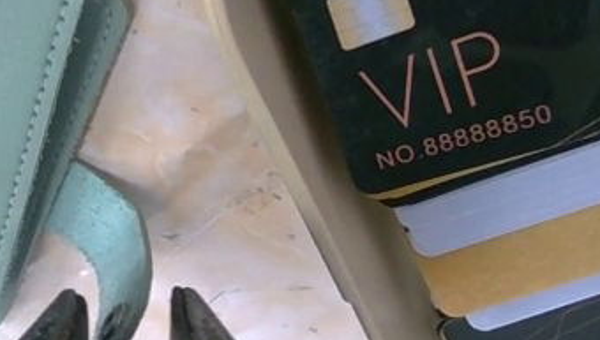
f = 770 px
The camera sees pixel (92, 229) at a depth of 17.1 centimeters.
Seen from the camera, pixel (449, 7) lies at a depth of 11.5 centimeters.
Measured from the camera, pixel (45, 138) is 14.5 centimeters away.
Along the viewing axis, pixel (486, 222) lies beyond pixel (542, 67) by 2.2 centimeters.
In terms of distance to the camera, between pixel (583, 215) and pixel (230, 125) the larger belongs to pixel (230, 125).
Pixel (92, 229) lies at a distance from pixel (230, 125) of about 4.2 centimeters.
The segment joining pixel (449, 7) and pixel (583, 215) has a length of 4.5 centimeters.
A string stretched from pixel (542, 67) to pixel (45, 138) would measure 8.8 centimeters.
